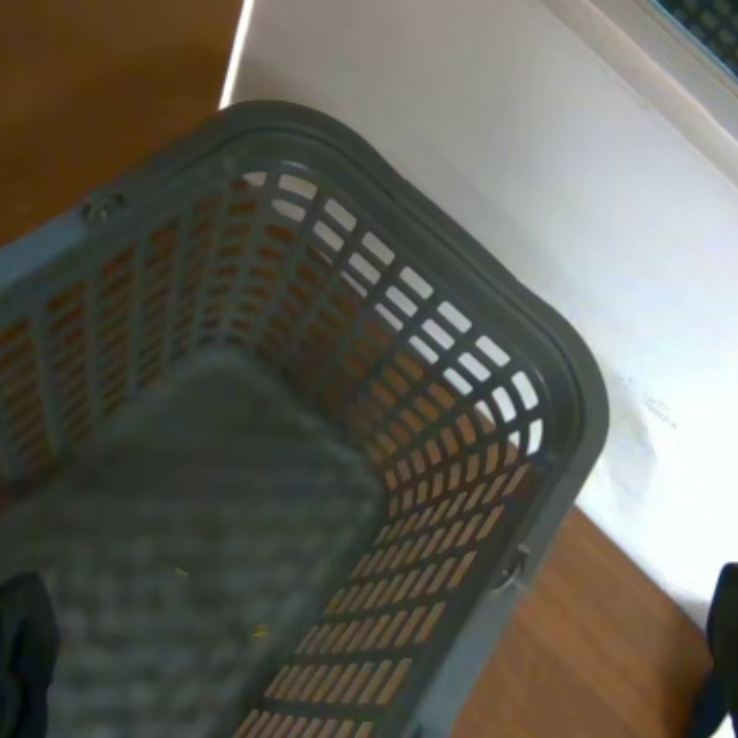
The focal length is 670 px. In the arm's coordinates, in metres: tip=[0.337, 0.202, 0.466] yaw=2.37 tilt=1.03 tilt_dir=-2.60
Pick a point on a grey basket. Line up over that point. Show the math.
Grey basket: pixel (259, 249)
Spot straight below the gripper: (121, 717)
Offset right in the image ≈ 0.026 m
Offset up in the image ≈ 0.307 m
Image right, in the arm's axes = (cos(yaw), sin(yaw)) = (cos(2.37), sin(2.37)) = (-0.717, 0.697)
Image up, in the arm's axes = (-sin(yaw), cos(yaw)) = (-0.697, -0.717)
Move = offset right * image right + offset up * image up = 0.026 * (-0.717, 0.697) + 0.307 * (-0.697, -0.717) = (-0.233, -0.202) m
New position = tip + move = (0.337, 0.202) + (-0.233, -0.202) = (0.104, 0.000) m
Distance to move = sqrt((-0.233)^2 + (-0.202)^2) = 0.308 m
Already lined up (within 0.02 m)? 0.308 >= 0.02, so no
